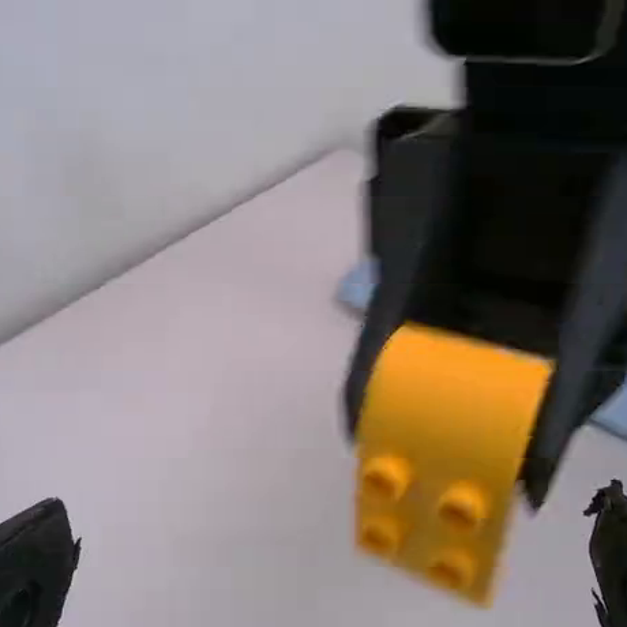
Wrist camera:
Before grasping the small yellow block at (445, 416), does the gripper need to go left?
no
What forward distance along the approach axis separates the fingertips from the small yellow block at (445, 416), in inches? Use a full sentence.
The remaining forward travel before the fingers are even with the small yellow block at (445, 416) is 0.4 in.
